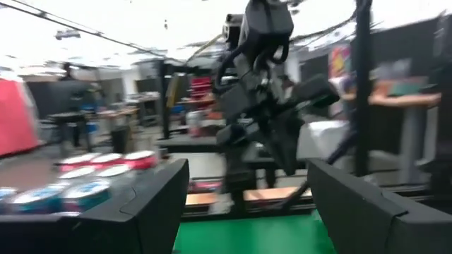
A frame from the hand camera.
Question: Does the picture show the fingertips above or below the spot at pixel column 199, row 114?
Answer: below

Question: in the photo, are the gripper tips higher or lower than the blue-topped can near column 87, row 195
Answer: higher

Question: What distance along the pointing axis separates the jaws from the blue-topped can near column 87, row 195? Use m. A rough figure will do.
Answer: 0.14

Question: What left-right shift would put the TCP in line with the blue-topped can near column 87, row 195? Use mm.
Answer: 182 left

